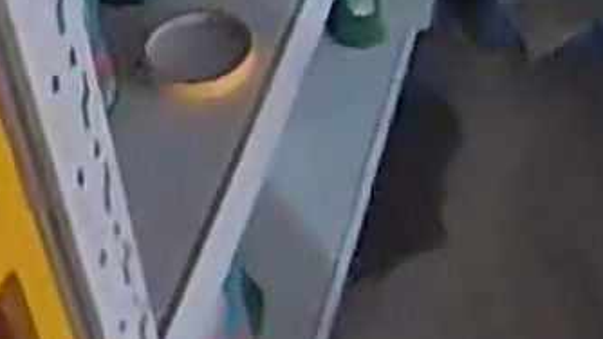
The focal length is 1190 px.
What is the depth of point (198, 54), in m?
0.87
